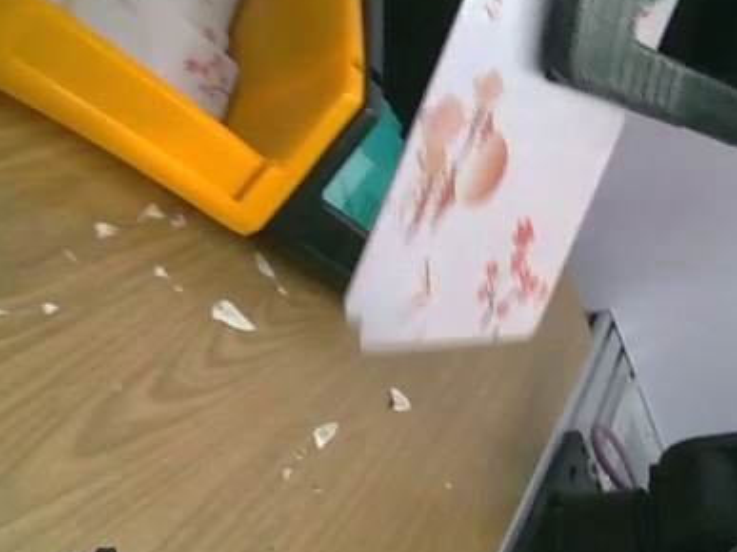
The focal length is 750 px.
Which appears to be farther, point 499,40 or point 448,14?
point 448,14

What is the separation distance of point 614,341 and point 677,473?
1.044 feet

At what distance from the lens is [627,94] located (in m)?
0.126

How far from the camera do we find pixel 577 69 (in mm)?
117

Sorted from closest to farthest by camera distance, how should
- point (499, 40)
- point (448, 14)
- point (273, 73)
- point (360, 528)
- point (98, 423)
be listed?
point (499, 40), point (98, 423), point (273, 73), point (360, 528), point (448, 14)

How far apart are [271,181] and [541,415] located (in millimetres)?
338

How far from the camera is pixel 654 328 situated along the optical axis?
2.398 feet

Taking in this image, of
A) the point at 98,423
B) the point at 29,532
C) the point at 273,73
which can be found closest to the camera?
the point at 29,532

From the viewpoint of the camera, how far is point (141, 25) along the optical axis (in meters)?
0.287

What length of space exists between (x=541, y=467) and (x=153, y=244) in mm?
342

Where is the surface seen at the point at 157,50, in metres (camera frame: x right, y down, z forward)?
(-0.079, -0.084, 0.291)

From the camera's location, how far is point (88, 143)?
0.903 ft

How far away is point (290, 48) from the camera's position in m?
0.309

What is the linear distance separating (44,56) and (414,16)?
24.6 centimetres

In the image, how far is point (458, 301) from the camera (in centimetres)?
13.4

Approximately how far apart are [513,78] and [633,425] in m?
0.660

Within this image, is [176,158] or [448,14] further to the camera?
[448,14]

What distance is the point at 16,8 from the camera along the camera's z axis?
0.212 metres

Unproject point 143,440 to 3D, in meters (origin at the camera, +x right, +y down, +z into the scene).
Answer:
(-0.077, 0.057, 0.256)

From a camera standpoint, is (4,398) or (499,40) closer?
(499,40)

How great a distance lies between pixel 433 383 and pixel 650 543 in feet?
0.533

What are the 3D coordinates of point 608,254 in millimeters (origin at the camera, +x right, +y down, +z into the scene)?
(234, -21, 719)

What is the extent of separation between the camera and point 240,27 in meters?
0.335
